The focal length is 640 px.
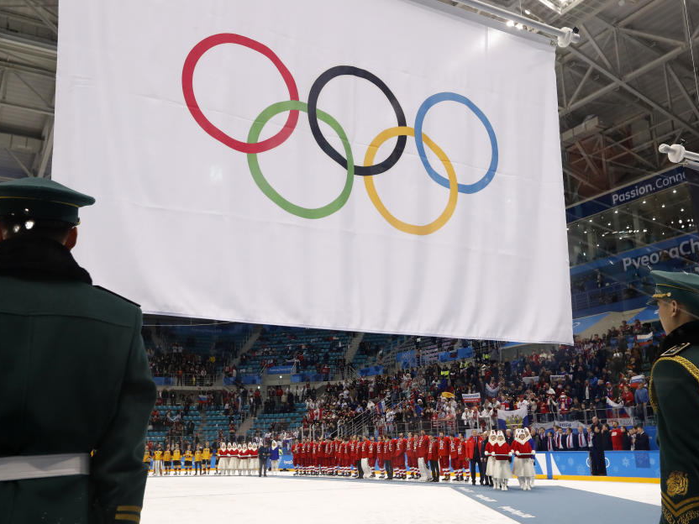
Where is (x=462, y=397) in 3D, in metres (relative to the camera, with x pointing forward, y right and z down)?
(19.31, 3.42, 4.10)

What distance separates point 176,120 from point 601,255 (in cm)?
471

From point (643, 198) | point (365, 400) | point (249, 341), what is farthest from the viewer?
point (249, 341)

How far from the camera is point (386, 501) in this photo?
30.9 ft

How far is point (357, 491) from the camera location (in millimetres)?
11736

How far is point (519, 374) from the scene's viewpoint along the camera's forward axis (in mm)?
16573

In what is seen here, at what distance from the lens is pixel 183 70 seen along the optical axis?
232 centimetres

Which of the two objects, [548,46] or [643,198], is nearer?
[548,46]

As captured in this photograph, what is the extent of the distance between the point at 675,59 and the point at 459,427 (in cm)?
908

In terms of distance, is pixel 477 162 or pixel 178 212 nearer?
pixel 178 212

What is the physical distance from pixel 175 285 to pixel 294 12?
1.26 metres

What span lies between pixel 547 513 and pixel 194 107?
6.91m

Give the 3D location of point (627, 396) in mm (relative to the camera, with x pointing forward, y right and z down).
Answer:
(12347, 5353, 2599)

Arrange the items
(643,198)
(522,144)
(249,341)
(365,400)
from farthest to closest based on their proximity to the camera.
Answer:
(249,341)
(365,400)
(643,198)
(522,144)

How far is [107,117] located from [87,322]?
3.62ft

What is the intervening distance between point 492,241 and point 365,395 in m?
22.6

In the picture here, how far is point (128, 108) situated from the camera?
7.23ft

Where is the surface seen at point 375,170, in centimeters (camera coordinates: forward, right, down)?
(264, 11, -38)

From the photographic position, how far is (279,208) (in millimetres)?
2406

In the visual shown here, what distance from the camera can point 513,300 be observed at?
2876 millimetres

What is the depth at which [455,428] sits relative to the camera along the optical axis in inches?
585

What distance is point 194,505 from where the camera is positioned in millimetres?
9713

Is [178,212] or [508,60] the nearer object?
[178,212]
